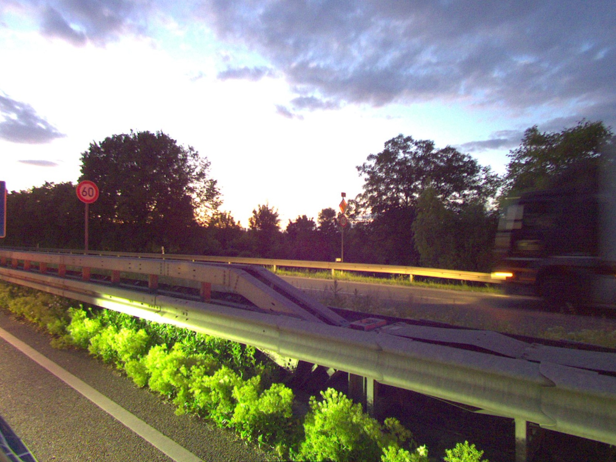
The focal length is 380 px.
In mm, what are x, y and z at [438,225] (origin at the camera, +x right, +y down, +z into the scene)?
(6688, -264, 19944)

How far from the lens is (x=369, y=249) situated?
37338 mm

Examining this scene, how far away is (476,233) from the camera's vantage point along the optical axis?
1813cm

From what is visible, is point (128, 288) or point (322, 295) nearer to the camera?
point (128, 288)

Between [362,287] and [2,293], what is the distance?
1073 cm

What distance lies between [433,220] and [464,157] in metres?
17.6

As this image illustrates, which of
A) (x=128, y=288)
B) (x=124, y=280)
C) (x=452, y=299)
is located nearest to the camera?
(x=128, y=288)

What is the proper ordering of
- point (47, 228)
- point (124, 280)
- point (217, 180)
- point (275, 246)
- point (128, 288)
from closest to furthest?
point (128, 288), point (124, 280), point (217, 180), point (275, 246), point (47, 228)

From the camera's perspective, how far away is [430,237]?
2041cm

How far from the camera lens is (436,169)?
1368 inches

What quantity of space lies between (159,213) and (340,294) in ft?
94.4

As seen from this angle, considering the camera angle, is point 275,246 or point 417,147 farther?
point 275,246

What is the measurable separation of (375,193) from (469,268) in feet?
60.9

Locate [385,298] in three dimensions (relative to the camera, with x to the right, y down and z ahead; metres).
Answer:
(2.25, 1.89, 11.17)

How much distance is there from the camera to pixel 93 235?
142ft

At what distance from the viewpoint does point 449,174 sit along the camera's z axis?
32010 millimetres

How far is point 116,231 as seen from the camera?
4229cm

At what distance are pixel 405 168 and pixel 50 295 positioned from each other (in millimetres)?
32962

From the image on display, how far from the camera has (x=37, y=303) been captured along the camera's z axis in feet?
21.6

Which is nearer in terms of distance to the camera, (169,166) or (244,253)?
(169,166)

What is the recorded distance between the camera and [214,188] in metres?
35.8

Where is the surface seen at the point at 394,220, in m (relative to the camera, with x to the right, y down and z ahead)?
(7.11, -0.83, 31.77)

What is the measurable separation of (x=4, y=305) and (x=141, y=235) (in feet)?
97.3
